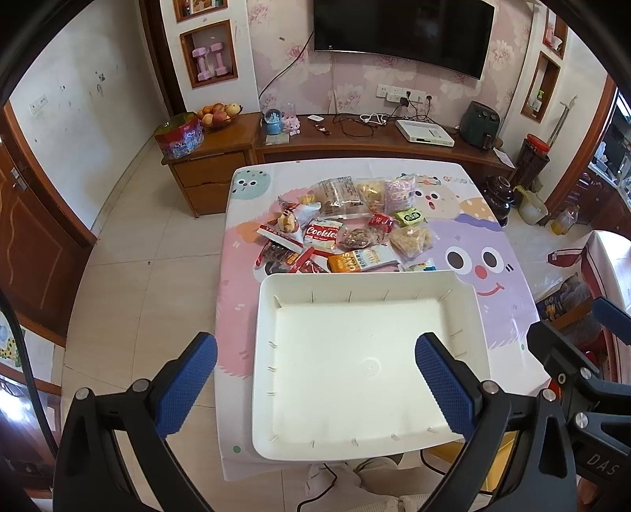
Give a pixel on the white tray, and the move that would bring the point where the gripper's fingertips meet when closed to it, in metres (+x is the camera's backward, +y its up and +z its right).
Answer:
[478, 335], offset (-0.153, -0.065, 0.241)

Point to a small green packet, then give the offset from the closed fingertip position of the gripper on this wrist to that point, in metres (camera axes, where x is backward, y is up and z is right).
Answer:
(412, 216), offset (-0.344, 0.143, 0.209)

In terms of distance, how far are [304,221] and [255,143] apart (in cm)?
89.5

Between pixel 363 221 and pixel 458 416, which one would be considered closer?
pixel 458 416

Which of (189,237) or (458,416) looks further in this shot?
(189,237)

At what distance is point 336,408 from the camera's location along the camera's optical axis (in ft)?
1.02

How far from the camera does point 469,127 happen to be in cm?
117.2

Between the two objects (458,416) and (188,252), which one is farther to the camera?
(188,252)

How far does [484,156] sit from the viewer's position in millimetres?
1190

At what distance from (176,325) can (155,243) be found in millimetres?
616

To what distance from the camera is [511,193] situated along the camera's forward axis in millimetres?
1092

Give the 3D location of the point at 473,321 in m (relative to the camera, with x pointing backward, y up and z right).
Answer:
(-0.301, -0.082, 0.240)

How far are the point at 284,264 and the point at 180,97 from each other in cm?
294.9

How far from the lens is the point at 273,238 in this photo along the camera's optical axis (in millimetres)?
434

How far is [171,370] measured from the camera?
76 millimetres

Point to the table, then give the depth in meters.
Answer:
(508, 252), 0.444 meters

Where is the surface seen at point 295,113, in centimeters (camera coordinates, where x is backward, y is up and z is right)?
(-134.7, 99.8, -11.8)

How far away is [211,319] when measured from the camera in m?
1.06

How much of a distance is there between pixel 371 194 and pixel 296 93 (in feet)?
3.98

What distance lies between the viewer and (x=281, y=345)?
0.36 m
